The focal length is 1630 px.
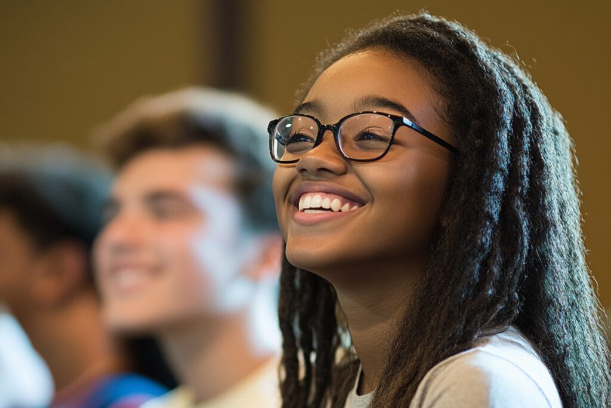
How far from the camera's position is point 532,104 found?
245 centimetres

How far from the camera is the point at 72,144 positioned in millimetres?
8039

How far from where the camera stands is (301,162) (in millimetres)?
2396

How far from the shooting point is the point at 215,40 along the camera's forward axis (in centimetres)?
710

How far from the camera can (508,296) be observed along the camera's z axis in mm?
2254

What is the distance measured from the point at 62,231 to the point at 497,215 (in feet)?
10.5

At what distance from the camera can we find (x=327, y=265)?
2316 millimetres

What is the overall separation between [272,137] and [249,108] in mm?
2415

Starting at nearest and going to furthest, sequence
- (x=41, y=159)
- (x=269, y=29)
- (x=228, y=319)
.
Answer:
(x=228, y=319) → (x=41, y=159) → (x=269, y=29)

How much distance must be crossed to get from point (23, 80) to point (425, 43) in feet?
19.2

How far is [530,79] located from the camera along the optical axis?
105 inches

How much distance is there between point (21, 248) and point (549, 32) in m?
1.78

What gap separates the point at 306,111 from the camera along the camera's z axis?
2.52 m

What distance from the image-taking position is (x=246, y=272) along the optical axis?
15.3 ft

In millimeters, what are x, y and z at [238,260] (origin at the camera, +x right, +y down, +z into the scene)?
(-188, 161, 4625)

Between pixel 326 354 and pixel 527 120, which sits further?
pixel 326 354

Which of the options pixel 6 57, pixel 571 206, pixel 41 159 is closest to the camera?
pixel 571 206

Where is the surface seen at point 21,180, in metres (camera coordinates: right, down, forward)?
(-0.92, -0.08, 5.29)

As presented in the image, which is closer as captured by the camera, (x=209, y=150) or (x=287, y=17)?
(x=209, y=150)

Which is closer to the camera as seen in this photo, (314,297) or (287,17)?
(314,297)

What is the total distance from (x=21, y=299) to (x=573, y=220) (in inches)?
117

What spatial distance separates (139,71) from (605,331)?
5.34m

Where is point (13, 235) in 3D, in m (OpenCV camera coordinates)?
(-0.92, 0.10, 5.17)
